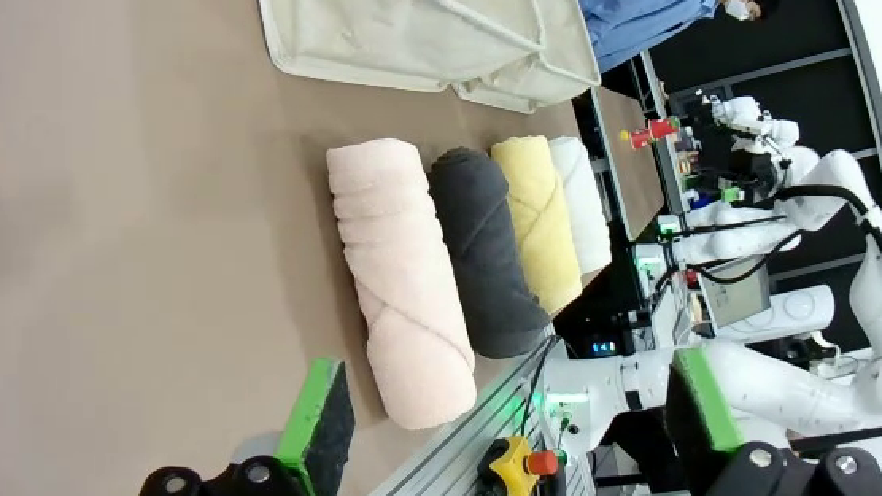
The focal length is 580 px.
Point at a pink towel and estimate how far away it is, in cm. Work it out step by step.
Pixel: (391, 231)
Opposite edges: (367, 142), (437, 423)
Span in pixels = sqrt((437 - 367)^2 + (423 - 142)^2) = 290 px
Real span: about 21.1 cm
Depth = focal length * real span / span in pixels = 580 * 21.1 / 290 = 42.2 cm
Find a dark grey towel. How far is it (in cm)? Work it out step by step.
Pixel: (468, 186)
Opposite edges: (458, 148), (516, 353)
Span in pixels = sqrt((516 - 458)^2 + (353 - 148)^2) = 213 px
Real span: about 20.6 cm
Depth = focal length * real span / span in pixels = 580 * 20.6 / 213 = 56.1 cm
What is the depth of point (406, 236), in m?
0.407
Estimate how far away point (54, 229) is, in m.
0.223
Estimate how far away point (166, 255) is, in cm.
28.6
